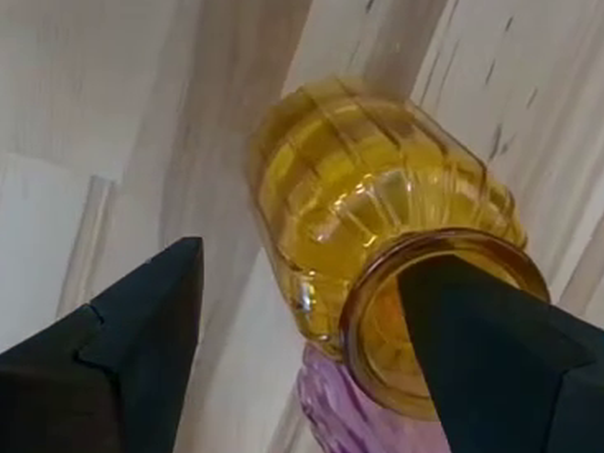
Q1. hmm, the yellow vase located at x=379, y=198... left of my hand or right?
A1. Looks like right.

